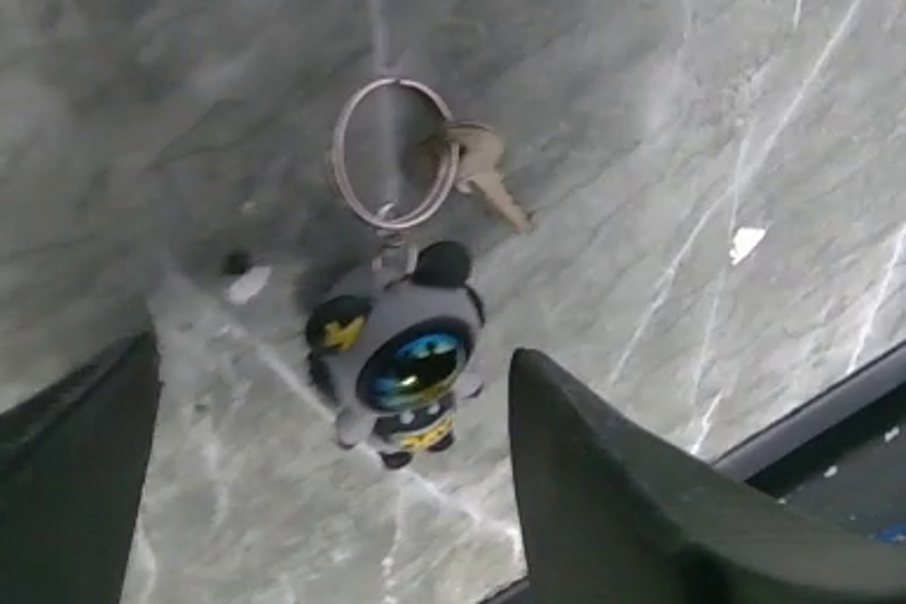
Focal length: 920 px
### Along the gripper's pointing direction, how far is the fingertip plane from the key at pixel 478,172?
3 centimetres.

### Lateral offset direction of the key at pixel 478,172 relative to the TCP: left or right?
Right.

